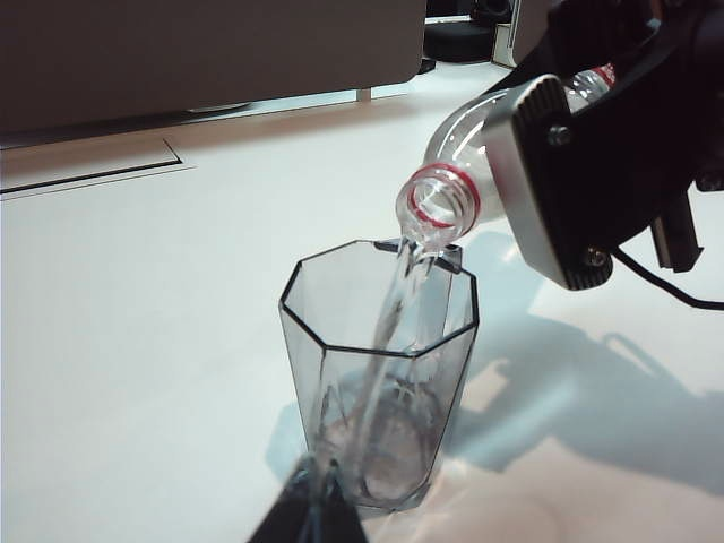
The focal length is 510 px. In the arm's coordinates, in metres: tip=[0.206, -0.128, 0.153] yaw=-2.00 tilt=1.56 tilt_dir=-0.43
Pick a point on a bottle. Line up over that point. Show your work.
Bottle: pixel (448, 197)
Spot straight below the gripper: below the picture
Gap right in the picture: about 0.040 m
Gap up in the picture: about 0.137 m
Picture right, in the arm's axes = (cos(yaw), sin(yaw)) = (cos(-2.00), sin(-2.00)) = (-0.416, -0.909)
Picture up, in the arm's axes = (-sin(yaw), cos(yaw)) = (0.909, -0.416)
Move = gap right * picture right + gap up * picture up = 0.040 * (-0.416, -0.909) + 0.137 * (0.909, -0.416) = (0.108, -0.093) m
New position = tip + move = (0.206, -0.128) + (0.108, -0.093) = (0.314, -0.221) m
Length of the move = sqrt(0.108^2 + (-0.093)^2) = 0.143 m
Lined up before the move (within 0.02 m)? 0.143 >= 0.02, so no
